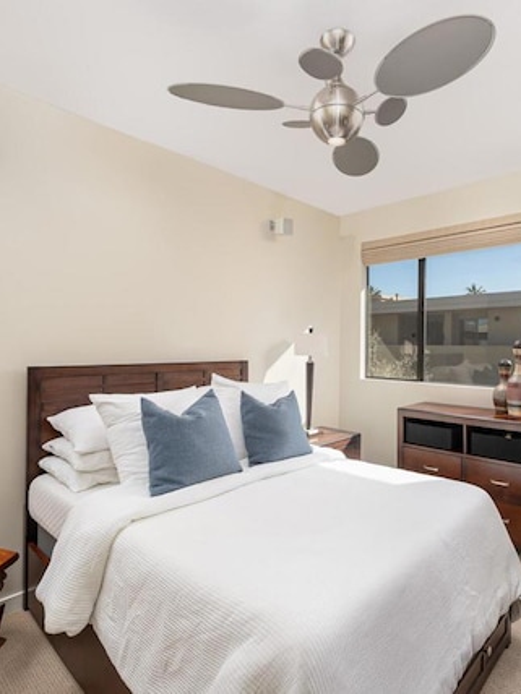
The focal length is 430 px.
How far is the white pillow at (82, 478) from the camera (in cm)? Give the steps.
Endpoints: (38, 464), (117, 482)
Actual span: about 39.0 cm
Span in pixels = sqrt((117 - 38)^2 + (482 - 464)^2) = 81 px
Distance from the camera = focal length * actual span / span in pixels = 430 * 39.0 / 81 = 207.0 cm
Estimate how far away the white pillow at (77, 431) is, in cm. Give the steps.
Endpoints: (70, 408), (87, 453)
Actual span: about 23.8 cm
Span in pixels = sqrt((87 - 70)^2 + (453 - 408)^2) = 48 px
Distance from the camera = focal length * actual span / span in pixels = 430 * 23.8 / 48 = 213.2 cm
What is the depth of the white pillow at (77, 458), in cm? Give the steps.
Endpoints: (42, 446), (114, 465)
Actual span: about 36.0 cm
Span in pixels = sqrt((114 - 42)^2 + (465 - 446)^2) = 74 px
Distance from the camera = focal length * actual span / span in pixels = 430 * 36.0 / 74 = 209.2 cm
